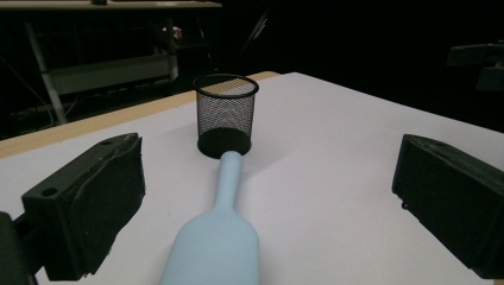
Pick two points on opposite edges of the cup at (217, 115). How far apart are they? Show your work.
True size ≈ 7.5 cm
Endpoints: (198, 117), (252, 113)
Size in the image = √((252 − 198)² + (117 − 113)²) = 54 px
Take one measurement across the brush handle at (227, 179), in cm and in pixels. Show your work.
True size ≈ 2.4 cm
Endpoints: (217, 179), (239, 181)
Size in the image = √((239 − 217)² + (181 − 179)²) = 22 px
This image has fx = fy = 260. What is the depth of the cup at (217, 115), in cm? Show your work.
Depth = focal length × true size ÷ size in the image = 260 × 7.5 ÷ 54 = 36.1 cm
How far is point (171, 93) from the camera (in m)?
1.131
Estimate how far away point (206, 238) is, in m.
0.216
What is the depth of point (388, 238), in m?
0.272
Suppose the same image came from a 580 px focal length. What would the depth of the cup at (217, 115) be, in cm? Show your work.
Depth = focal length × true size ÷ size in the image = 580 × 7.5 ÷ 54 = 80.6 cm
